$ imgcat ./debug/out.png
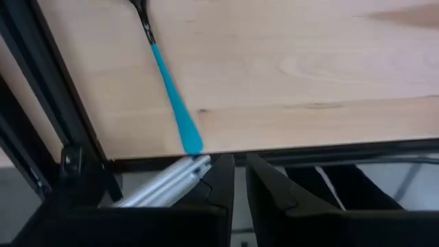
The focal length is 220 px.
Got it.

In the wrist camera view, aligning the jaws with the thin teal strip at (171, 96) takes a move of 2 in left and 0 in up.
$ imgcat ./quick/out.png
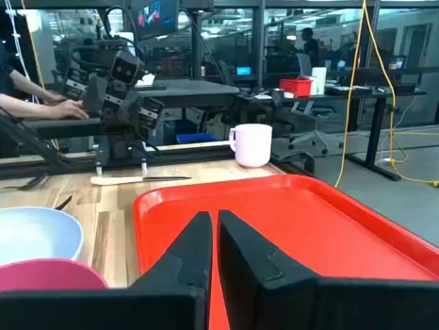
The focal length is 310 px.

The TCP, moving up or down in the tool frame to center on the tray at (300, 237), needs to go 7 in down.
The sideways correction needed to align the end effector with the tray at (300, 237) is 6 in right.
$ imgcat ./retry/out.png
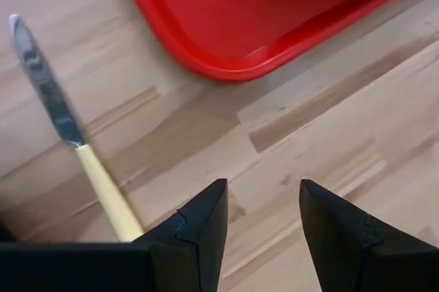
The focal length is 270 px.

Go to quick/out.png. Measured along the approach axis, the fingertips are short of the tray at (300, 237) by 11 in.
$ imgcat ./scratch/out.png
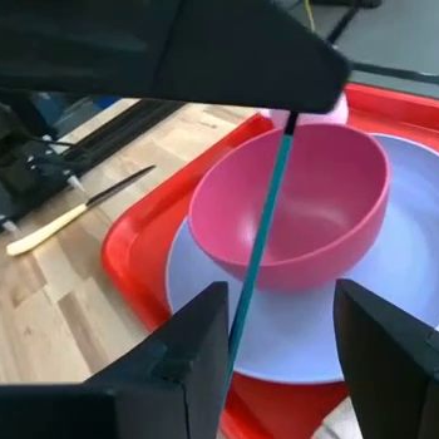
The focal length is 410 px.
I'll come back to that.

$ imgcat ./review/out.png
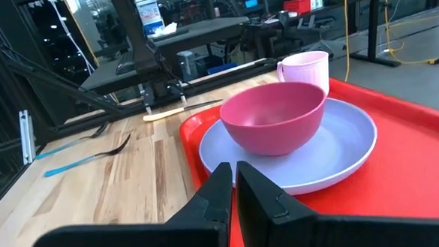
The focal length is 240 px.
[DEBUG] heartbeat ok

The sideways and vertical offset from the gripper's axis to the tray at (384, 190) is 7 in right and 4 in down.
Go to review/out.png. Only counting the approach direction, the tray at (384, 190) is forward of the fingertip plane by 5 in.
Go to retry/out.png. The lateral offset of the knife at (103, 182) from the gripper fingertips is 5 in left.
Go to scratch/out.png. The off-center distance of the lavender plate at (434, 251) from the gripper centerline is 5 in right.
